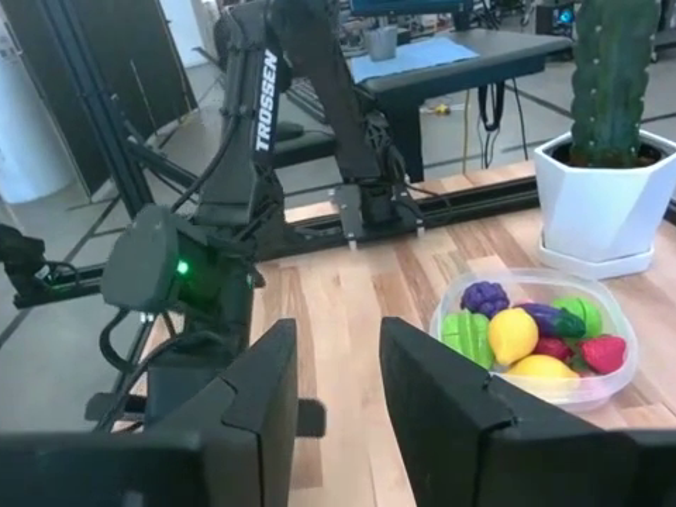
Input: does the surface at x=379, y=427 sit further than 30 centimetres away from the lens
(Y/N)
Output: Y
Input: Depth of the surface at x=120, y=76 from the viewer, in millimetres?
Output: 4219 millimetres
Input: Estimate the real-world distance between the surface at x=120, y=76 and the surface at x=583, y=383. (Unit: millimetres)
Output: 4824 millimetres
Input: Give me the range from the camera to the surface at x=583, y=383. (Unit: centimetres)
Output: 40 centimetres
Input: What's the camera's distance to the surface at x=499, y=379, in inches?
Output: 3 inches
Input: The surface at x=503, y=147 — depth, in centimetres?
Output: 282 centimetres
